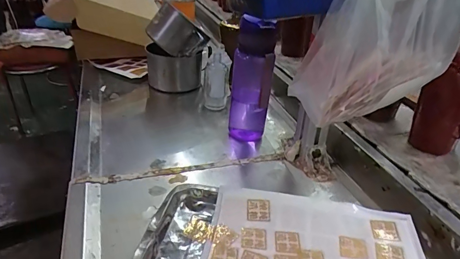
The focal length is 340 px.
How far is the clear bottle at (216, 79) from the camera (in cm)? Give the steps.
Edge pixels: (218, 48), (216, 111)
Actual span ≈ 14.0 cm
Span in pixels = √((218 − 216)² + (111 − 48)²) = 63 px
Distance from the camera = focal length × actual span ÷ span in pixels = 340 × 14.0 ÷ 63 = 75.6 cm
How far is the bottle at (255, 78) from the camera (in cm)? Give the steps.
Edge pixels: (259, 18), (241, 141)
Actual span ≈ 22.7 cm
Span in pixels = √((259 − 241)² + (141 − 18)²) = 124 px
Distance from the camera = focal length × actual span ÷ span in pixels = 340 × 22.7 ÷ 124 = 62.2 cm
